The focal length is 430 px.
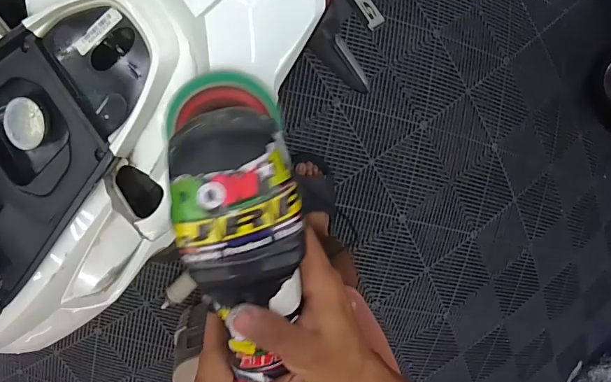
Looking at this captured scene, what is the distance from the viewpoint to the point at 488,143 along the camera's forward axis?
126.4 cm

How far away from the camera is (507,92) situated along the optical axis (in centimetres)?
125.3

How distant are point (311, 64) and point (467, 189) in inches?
24.16

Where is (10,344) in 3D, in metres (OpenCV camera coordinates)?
(-0.374, 0.212, 0.441)

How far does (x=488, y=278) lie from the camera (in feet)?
4.381

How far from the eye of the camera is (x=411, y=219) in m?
1.273

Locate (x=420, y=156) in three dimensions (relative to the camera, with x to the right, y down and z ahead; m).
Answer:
(0.349, -0.099, 1.248)

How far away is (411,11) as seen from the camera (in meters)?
1.170

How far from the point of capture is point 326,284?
0.925 feet

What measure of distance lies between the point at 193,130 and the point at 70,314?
278 millimetres

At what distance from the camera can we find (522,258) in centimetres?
134.5

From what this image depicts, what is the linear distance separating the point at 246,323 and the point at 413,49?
3.672 feet

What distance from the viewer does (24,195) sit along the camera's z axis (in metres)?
0.367

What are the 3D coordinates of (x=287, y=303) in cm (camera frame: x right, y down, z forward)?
(-0.9, 7.0, 26.3)

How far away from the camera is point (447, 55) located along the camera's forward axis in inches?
47.41
